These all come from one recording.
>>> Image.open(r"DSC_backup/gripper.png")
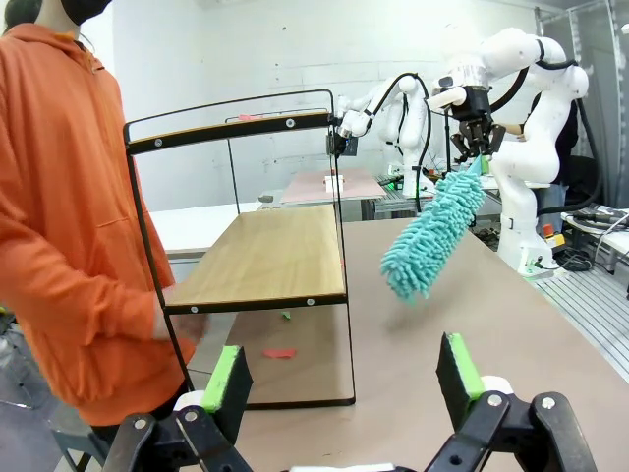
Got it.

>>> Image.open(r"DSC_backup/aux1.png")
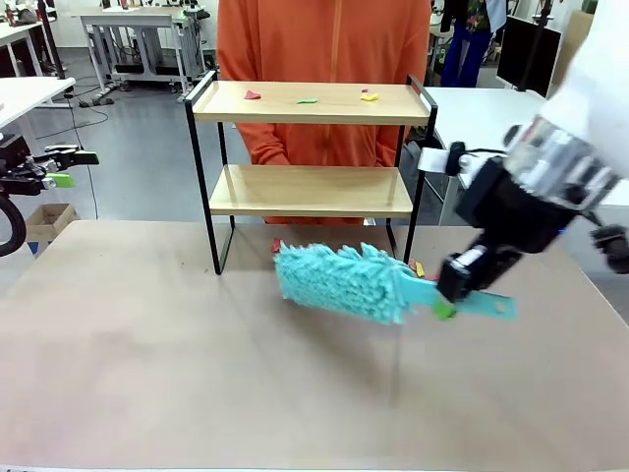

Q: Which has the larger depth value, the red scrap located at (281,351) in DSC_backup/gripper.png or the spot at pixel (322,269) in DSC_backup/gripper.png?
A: red scrap located at (281,351) in DSC_backup/gripper.png
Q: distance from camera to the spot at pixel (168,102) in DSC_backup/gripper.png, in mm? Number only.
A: 2423
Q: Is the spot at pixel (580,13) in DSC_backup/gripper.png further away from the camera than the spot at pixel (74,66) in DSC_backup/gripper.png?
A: Yes
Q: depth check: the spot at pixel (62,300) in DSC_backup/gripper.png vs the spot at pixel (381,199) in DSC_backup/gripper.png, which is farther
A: spot at pixel (381,199) in DSC_backup/gripper.png
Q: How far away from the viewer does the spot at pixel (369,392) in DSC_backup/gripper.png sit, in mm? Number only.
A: 431
